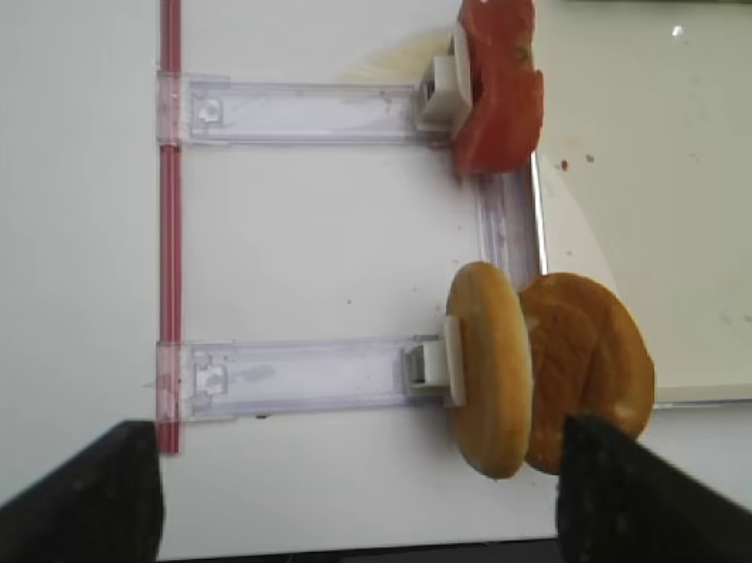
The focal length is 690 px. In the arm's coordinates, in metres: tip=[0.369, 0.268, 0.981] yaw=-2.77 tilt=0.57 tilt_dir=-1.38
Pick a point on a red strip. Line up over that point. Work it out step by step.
Red strip: at (174, 314)
Where the gripper would land: (303, 447)
Offset right in the image ≈ -0.063 m
Offset up in the image ≈ 0.064 m
Image right, in the arm's axes = (cos(yaw), sin(yaw)) = (cos(-2.77), sin(-2.77)) = (-0.932, -0.363)
Image up, in the arm's axes = (-sin(yaw), cos(yaw)) = (0.363, -0.932)
Move = offset right · image right + offset up · image up = -0.063 · (-0.932, -0.363) + 0.064 · (0.363, -0.932) = (0.082, -0.037) m
New position = tip + move = (0.369, 0.268) + (0.082, -0.037) = (0.451, 0.231) m
Distance to move = √(0.082² + (-0.037)²) = 0.090 m
Already lined up (within 0.02 m)? 0.090 ≥ 0.02, so no
